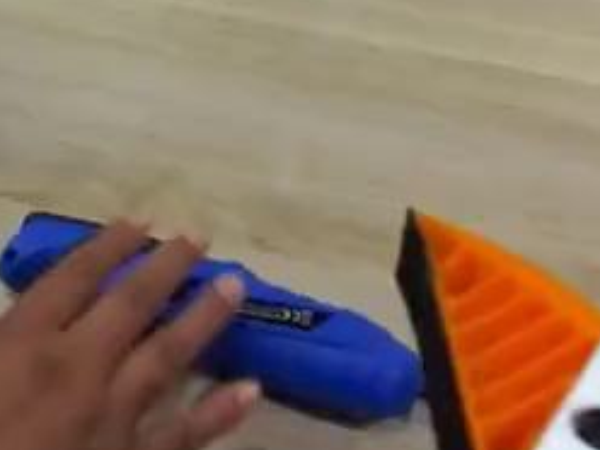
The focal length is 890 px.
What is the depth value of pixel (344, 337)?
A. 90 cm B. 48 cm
B
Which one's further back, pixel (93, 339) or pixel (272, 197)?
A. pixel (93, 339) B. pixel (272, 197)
B
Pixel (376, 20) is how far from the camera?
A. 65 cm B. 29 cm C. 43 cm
A
